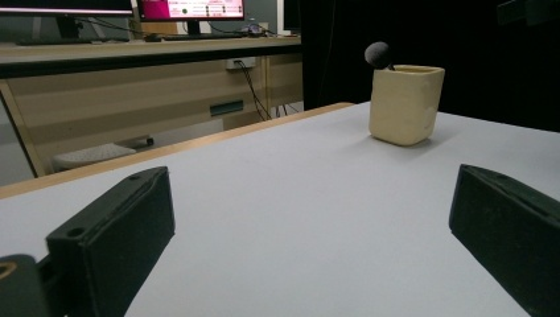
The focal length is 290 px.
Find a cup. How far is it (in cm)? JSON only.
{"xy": [404, 105], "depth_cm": 40.4}
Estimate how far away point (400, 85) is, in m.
0.40
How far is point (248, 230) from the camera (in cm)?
26.1
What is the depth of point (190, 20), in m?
1.66
